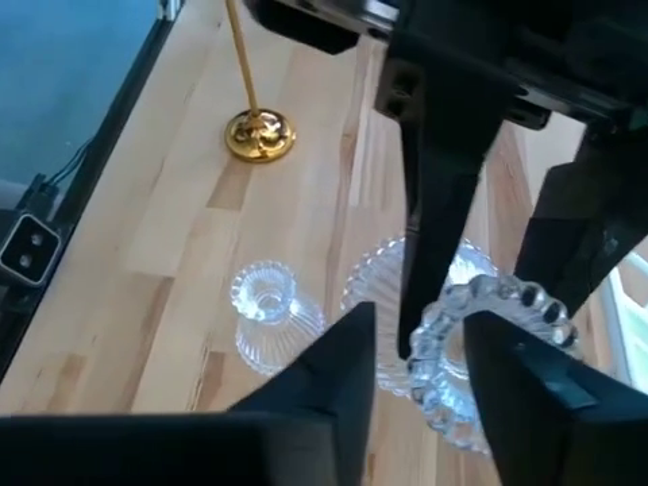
Right now, the slim gold stem at (238, 31) is 313 millimeters from the gripper tips.
To face the slim-stemmed gold holder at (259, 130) head-on, the hand should translate 133 millimeters left and 9 millimeters up.
The camera depth at the slim-stemmed gold holder is 422 millimeters.
